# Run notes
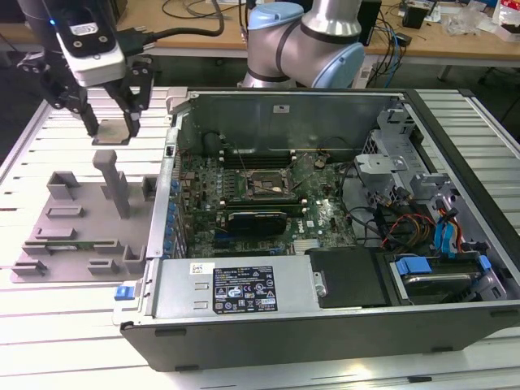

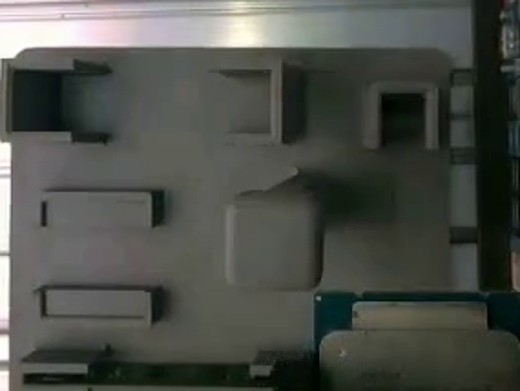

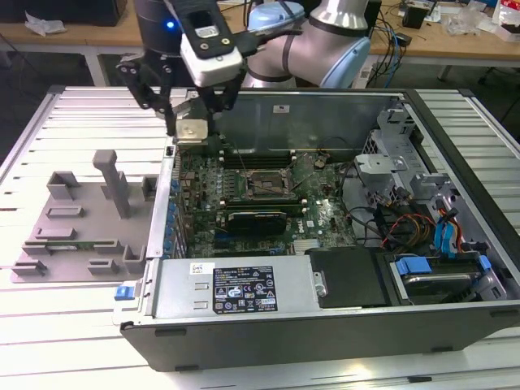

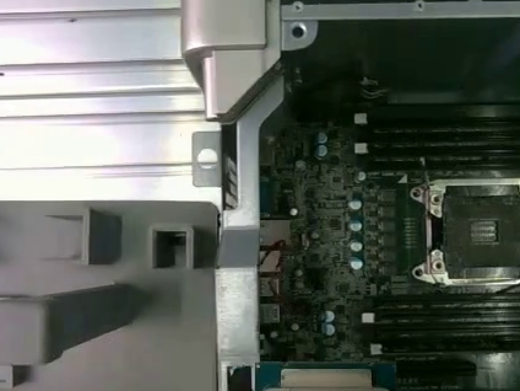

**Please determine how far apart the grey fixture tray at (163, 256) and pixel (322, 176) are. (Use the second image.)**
About 8.8 cm apart.

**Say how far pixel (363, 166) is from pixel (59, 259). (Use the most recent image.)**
That's roughly 23.3 cm.

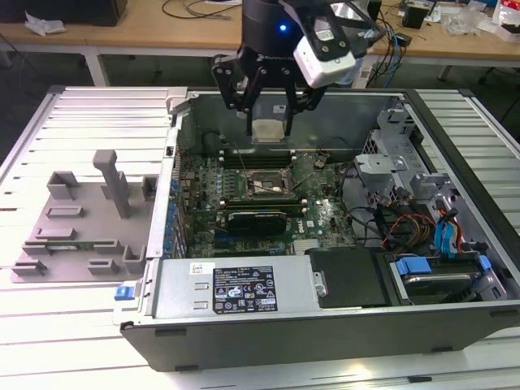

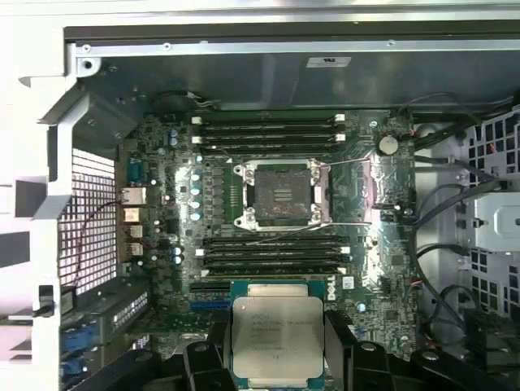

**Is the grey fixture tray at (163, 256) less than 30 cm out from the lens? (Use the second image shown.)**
no

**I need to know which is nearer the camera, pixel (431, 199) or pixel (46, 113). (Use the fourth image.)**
Pixel (431, 199) is the nearer one.

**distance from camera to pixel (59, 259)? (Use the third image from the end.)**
It's 36.7 cm away.

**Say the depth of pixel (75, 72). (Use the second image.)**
The camera is 35.0 cm from pixel (75, 72).

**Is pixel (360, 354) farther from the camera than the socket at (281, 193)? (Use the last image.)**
no

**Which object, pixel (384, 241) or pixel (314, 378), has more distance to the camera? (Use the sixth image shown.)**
It's pixel (384, 241).

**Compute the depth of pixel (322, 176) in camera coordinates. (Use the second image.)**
I'd estimate 35.8 cm.

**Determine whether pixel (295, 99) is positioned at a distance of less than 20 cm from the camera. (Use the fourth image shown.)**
no

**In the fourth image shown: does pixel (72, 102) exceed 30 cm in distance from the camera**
yes

